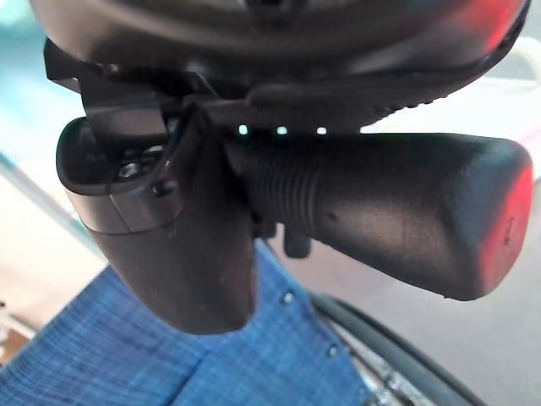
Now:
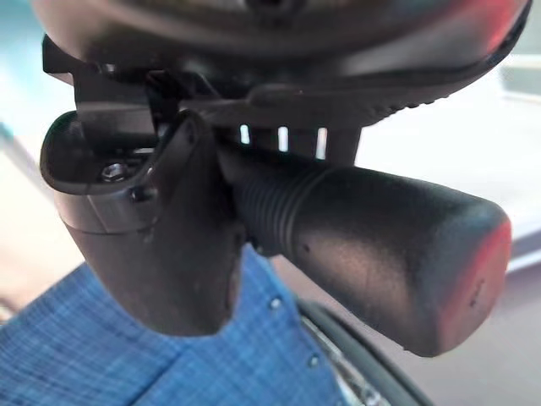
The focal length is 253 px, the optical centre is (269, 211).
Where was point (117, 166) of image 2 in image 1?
moved
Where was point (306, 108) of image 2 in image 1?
on the gripper
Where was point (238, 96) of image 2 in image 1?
on the gripper
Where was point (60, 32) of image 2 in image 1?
on the gripper
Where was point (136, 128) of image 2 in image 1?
moved
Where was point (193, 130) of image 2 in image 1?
on the gripper
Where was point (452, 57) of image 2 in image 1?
on the gripper
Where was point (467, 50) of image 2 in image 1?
on the gripper
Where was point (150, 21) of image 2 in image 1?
on the gripper
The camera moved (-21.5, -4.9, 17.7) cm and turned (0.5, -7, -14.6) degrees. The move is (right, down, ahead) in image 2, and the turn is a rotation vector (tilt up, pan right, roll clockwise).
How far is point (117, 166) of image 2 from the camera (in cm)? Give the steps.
Match in image 1: it moved, so can't triangulate
Depth by eye ~ 5.9 cm
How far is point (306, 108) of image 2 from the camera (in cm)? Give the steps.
Match in image 1: it moves with the camera, so can't triangulate
Depth by eye ~ 6.3 cm
